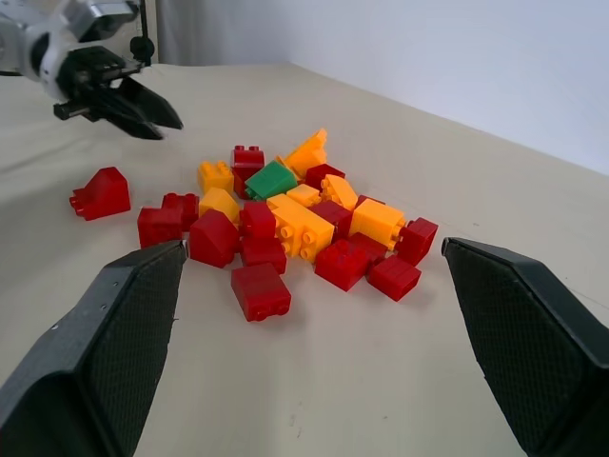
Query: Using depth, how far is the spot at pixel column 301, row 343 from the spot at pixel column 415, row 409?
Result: 0.078m.
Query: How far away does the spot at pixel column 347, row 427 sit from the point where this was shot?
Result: 0.201m.
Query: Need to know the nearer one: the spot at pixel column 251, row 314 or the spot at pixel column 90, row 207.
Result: The spot at pixel column 251, row 314.
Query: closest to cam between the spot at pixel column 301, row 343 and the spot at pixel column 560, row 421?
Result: The spot at pixel column 560, row 421.
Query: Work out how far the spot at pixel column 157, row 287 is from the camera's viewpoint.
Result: 0.081m.
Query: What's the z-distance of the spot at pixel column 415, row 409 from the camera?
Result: 0.214m.
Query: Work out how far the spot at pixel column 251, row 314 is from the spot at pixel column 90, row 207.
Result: 0.175m.
